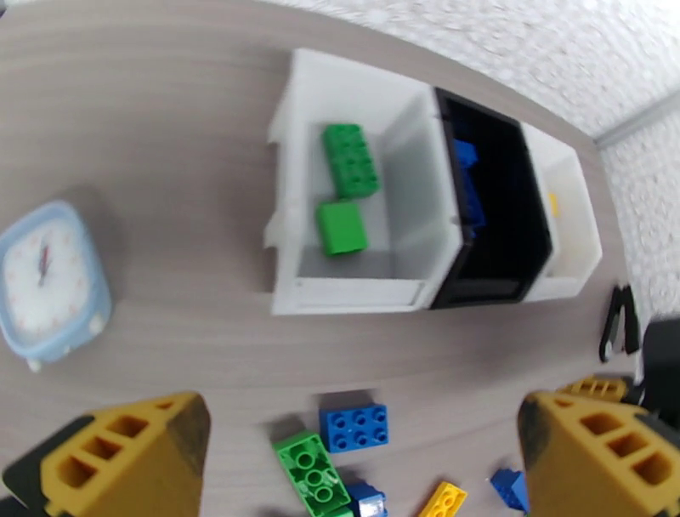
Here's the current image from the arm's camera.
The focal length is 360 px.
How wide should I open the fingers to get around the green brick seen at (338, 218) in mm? 35 mm
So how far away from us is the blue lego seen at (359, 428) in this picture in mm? 232 mm
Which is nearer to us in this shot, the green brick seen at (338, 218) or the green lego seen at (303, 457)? The green lego
